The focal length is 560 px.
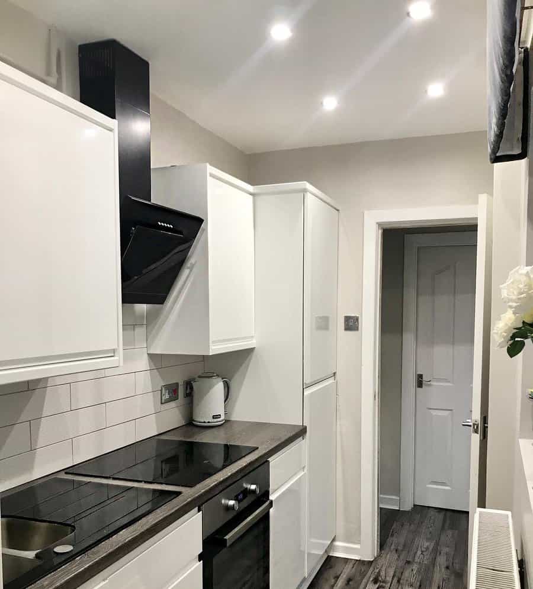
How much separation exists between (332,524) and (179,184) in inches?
88.5

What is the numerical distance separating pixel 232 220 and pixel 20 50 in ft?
3.80

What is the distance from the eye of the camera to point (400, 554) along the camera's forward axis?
3533 millimetres

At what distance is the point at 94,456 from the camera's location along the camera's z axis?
2234 millimetres

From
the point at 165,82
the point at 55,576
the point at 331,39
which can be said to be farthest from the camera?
the point at 165,82

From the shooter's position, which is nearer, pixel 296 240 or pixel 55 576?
pixel 55 576

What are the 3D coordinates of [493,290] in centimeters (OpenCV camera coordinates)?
(101, -2, 249)

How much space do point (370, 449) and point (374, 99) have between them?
2.01 m

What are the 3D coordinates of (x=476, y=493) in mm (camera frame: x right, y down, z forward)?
(1044, 990, 2771)

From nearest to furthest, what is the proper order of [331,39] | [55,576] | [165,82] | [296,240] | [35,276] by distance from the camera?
[55,576], [35,276], [331,39], [165,82], [296,240]

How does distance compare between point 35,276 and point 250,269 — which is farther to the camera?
point 250,269

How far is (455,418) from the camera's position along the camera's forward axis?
4273 mm

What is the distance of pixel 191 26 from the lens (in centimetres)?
195

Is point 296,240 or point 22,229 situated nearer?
point 22,229

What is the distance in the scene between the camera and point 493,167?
299 cm

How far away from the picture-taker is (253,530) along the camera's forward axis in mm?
2295

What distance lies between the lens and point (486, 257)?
9.31 ft

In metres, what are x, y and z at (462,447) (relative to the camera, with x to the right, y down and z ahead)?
(1.49, 1.17, 4.24)

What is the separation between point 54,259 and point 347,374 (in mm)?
2236

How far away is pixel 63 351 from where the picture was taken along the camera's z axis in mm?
1646

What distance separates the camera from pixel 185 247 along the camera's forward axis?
7.82 feet

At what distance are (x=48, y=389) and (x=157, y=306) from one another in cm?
68

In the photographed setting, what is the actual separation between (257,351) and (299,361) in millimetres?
245
